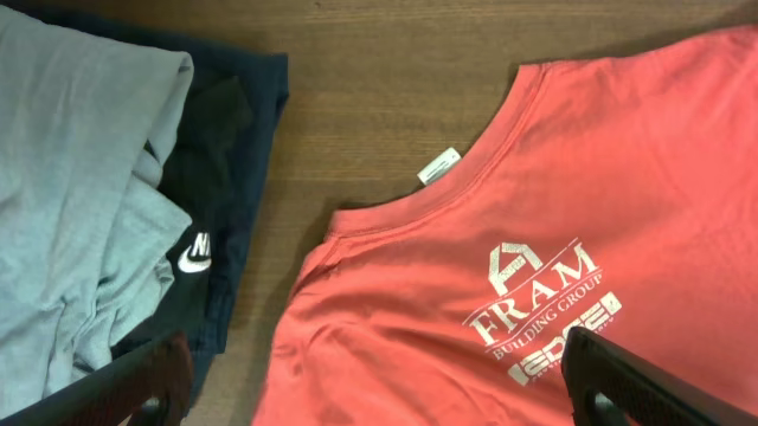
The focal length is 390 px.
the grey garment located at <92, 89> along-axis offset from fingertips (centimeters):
13.3
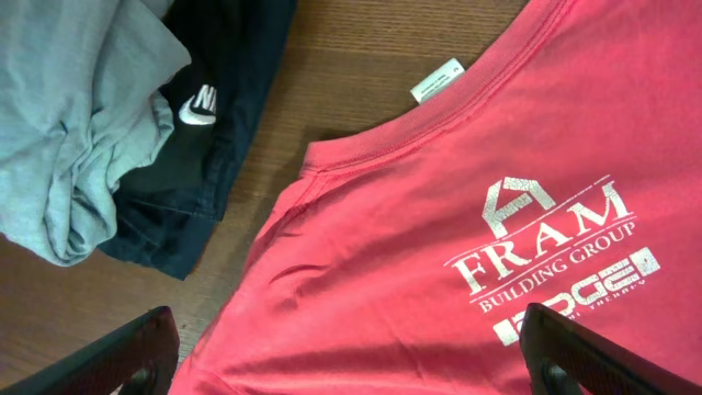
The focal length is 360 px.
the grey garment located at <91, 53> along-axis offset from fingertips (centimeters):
10.7
